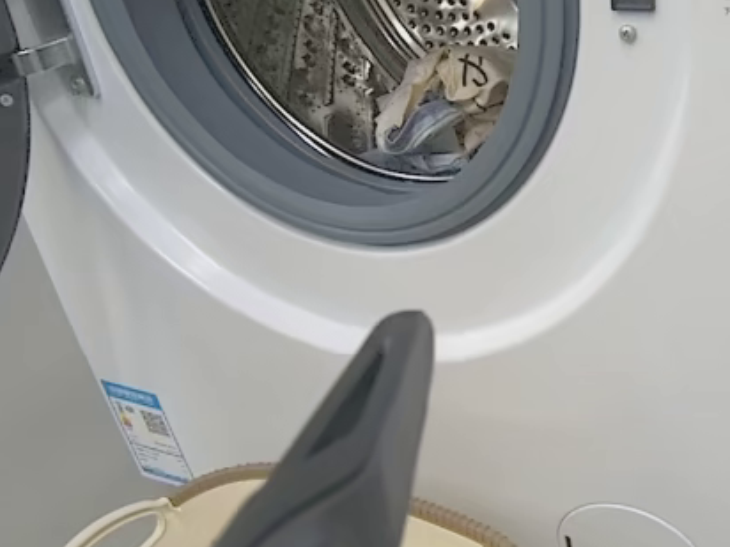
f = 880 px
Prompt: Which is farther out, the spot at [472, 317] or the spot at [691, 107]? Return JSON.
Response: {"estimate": "spot at [472, 317]"}

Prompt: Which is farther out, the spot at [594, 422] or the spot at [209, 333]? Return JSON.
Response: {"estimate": "spot at [209, 333]"}

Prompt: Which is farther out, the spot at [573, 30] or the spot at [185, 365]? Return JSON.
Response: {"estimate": "spot at [185, 365]"}

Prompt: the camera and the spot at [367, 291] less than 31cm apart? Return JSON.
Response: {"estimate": false}

